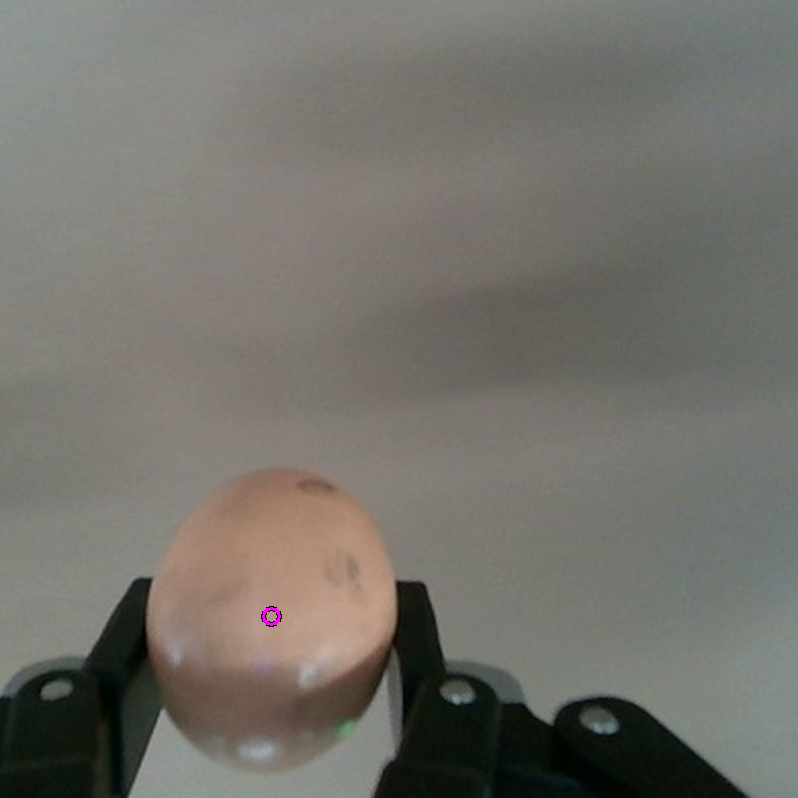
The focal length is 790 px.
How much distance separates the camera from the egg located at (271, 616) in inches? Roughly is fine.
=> 5 inches
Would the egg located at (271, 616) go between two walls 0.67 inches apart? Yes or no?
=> no
